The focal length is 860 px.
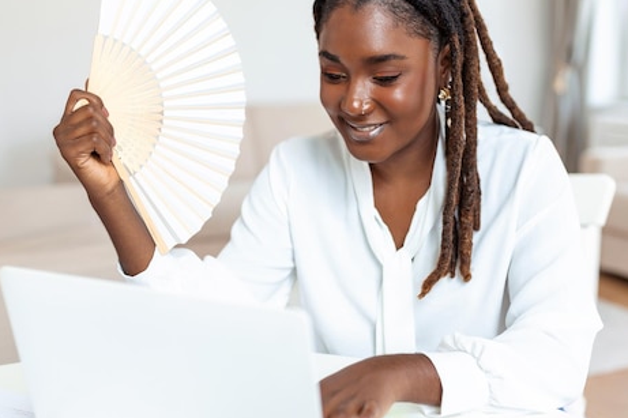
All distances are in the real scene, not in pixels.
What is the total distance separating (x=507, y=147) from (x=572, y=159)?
423 cm

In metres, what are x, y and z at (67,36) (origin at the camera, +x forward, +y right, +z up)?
(4.24, -1.22, 0.85)

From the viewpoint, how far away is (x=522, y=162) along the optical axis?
130cm

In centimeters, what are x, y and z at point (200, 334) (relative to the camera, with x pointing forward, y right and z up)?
(71, -9, -10)

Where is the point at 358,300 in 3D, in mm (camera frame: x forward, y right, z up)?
(1340, 70, -142)

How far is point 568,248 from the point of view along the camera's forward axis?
1.18m

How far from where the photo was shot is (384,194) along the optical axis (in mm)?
1389

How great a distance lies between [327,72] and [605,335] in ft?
7.70

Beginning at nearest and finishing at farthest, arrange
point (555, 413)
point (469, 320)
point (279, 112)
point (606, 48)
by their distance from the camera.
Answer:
point (555, 413) < point (469, 320) < point (279, 112) < point (606, 48)

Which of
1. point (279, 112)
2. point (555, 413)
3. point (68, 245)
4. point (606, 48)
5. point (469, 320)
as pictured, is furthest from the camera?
point (606, 48)

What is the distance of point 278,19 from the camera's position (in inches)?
185

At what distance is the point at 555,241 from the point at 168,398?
0.65m

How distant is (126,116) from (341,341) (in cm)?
50

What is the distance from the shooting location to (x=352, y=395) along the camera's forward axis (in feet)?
2.86

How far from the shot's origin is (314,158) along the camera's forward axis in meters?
1.44

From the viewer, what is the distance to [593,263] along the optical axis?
2.06 metres

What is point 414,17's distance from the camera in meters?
1.24

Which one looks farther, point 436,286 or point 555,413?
point 436,286

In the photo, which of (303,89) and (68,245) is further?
(303,89)

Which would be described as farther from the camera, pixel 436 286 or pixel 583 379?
pixel 436 286

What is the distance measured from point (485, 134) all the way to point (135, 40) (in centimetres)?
58

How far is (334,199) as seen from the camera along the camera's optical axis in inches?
55.0

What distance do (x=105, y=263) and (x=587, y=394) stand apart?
1.58m
